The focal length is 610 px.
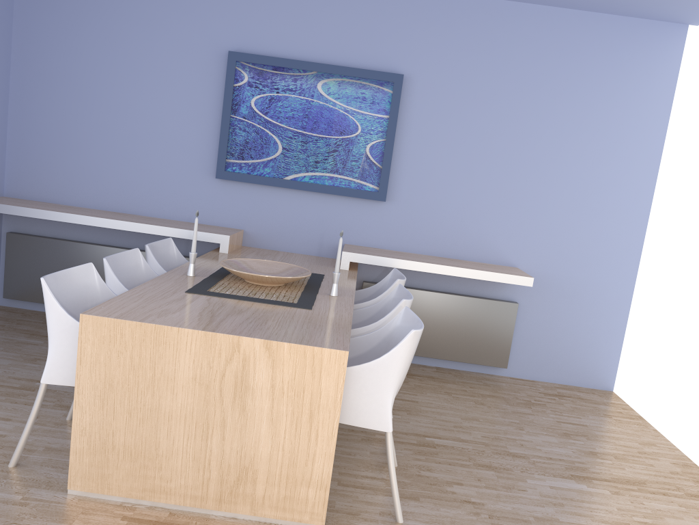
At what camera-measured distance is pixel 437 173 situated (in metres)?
4.43

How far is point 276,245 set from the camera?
454 centimetres

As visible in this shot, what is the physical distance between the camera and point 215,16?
4321 millimetres

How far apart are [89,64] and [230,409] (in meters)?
3.24

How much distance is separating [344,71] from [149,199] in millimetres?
1718

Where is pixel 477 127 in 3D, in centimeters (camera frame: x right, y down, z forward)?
(93, -97, 438)

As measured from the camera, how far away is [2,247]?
4.60m

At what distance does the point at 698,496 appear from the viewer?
305 cm

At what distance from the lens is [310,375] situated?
88.3 inches

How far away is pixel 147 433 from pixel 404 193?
2.72m

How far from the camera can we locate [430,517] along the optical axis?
8.27ft

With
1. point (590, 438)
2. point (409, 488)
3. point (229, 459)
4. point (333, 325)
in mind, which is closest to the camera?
point (229, 459)

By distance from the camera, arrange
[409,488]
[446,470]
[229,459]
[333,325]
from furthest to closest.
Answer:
[446,470], [409,488], [333,325], [229,459]

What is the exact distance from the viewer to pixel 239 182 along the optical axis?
448 centimetres

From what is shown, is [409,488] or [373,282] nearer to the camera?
[409,488]

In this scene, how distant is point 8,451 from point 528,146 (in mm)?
3677

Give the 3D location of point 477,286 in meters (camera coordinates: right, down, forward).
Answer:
(0.96, 0.18, 4.54)

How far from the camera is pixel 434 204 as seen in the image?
4463mm

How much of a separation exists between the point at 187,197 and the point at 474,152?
2.14m

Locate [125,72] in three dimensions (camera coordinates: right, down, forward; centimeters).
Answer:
(-163, -137, 439)

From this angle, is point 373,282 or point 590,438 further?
point 373,282

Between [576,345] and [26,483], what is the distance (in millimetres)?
3719

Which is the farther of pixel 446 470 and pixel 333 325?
pixel 446 470
